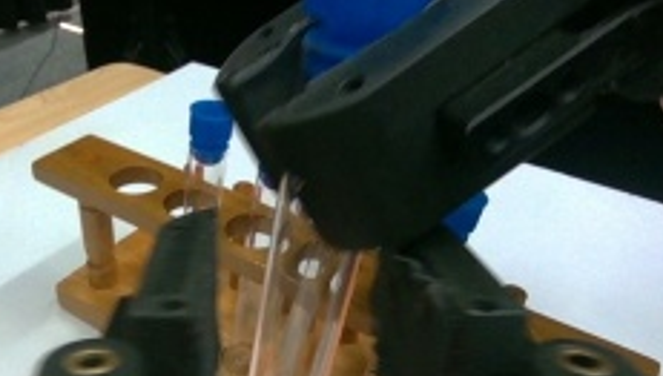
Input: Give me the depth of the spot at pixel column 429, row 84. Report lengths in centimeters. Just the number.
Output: 6.7
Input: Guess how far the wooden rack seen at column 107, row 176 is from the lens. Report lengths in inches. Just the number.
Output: 9.9
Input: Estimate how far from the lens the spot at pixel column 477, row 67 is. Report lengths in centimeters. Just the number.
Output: 6.9
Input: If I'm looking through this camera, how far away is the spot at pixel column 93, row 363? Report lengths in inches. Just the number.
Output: 2.7
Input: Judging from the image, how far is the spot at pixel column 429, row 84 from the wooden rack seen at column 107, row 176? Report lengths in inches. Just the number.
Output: 8.4
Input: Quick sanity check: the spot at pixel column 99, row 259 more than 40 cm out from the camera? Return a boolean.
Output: False
